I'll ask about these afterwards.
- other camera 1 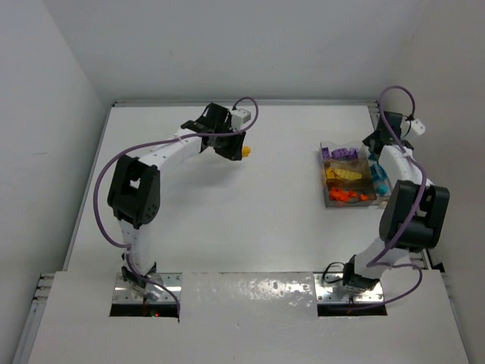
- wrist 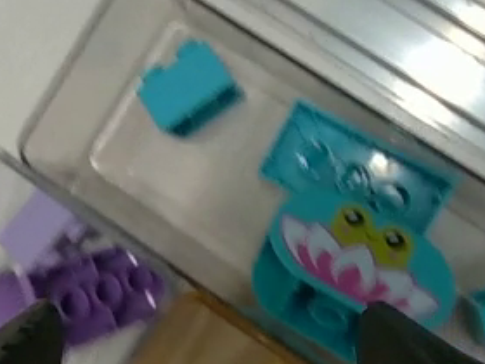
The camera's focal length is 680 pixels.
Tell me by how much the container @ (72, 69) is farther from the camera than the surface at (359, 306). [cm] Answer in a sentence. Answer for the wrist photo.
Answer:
From the camera, the container @ (72, 69) is more distant than the surface at (359, 306) by 8 centimeters.
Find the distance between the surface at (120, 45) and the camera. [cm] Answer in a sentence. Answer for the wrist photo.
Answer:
Measured from the camera, the surface at (120, 45) is 28 centimeters away.
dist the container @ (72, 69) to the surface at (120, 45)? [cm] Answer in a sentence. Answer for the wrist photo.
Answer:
The straight-line distance between the container @ (72, 69) and the surface at (120, 45) is 2 centimeters.
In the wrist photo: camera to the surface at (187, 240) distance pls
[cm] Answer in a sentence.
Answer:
The camera's distance to the surface at (187, 240) comes out to 28 centimeters.
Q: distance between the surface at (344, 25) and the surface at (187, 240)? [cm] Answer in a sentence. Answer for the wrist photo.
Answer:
The surface at (344, 25) and the surface at (187, 240) sit about 11 centimeters from each other.
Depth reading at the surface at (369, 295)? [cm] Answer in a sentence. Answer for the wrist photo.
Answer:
The z-distance from the camera to the surface at (369, 295) is 21 centimeters.
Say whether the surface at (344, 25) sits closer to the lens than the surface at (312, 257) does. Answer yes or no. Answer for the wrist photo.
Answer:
No
